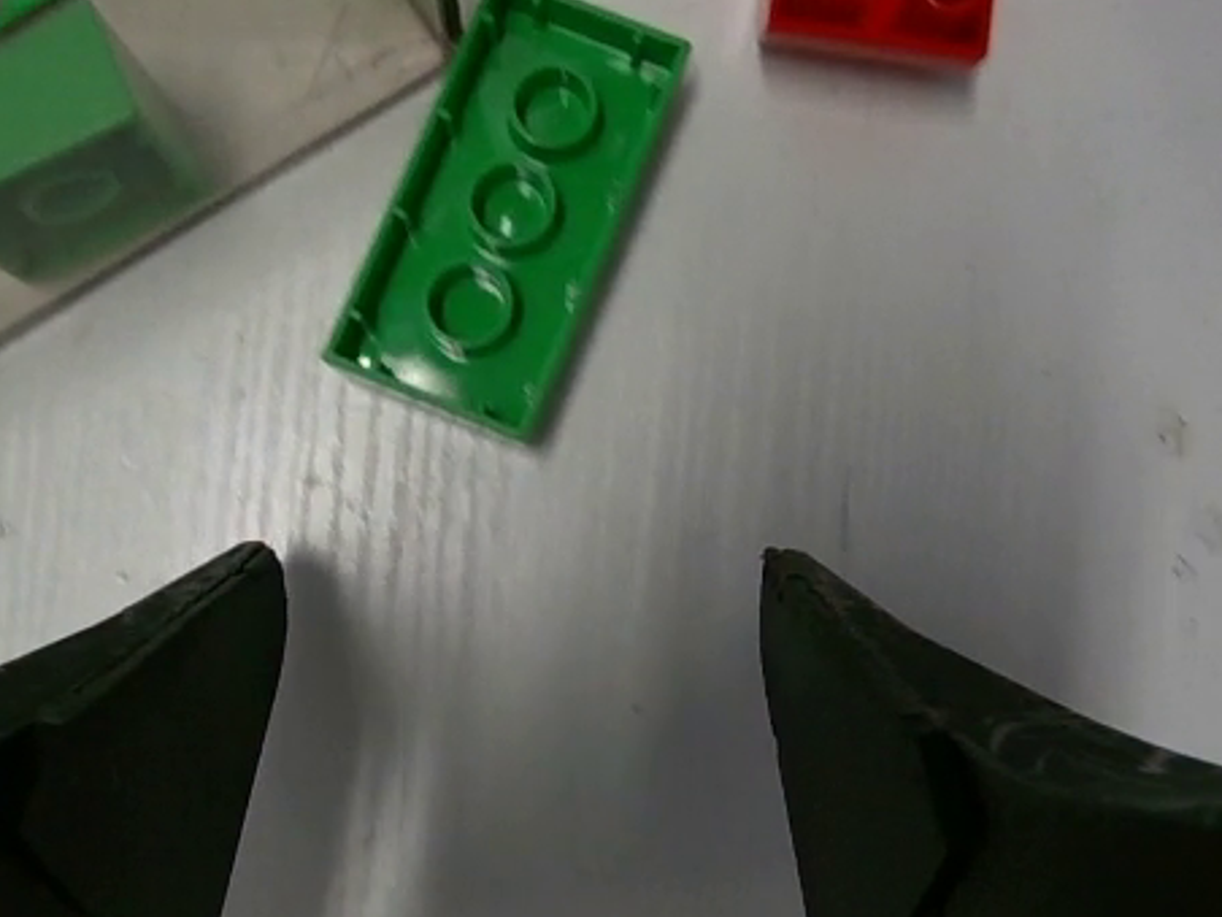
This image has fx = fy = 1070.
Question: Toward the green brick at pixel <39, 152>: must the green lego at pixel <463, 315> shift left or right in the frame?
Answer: left

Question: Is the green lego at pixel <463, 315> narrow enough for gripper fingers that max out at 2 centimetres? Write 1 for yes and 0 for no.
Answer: 0

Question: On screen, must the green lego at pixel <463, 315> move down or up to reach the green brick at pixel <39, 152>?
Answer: up

